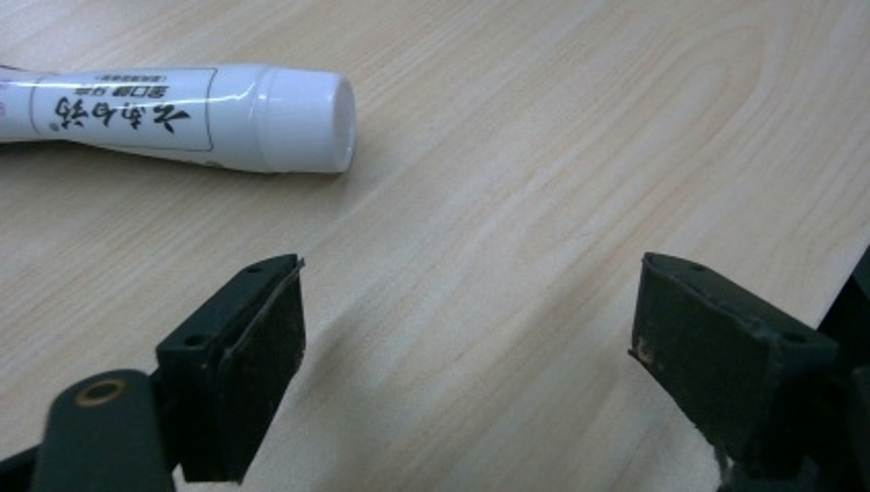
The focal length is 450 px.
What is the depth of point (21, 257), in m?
0.124
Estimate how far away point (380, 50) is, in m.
0.154
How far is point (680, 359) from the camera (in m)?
0.077
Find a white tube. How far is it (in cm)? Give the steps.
Location: (261, 117)
Endpoints: (177, 68), (177, 158)
Size in the image = 158 − 68 = 90 px
Physical size ≈ 2.3 cm
Distance from the camera = focal length × physical size ÷ size in the image = 450 × 2.3 ÷ 90 = 11.5 cm
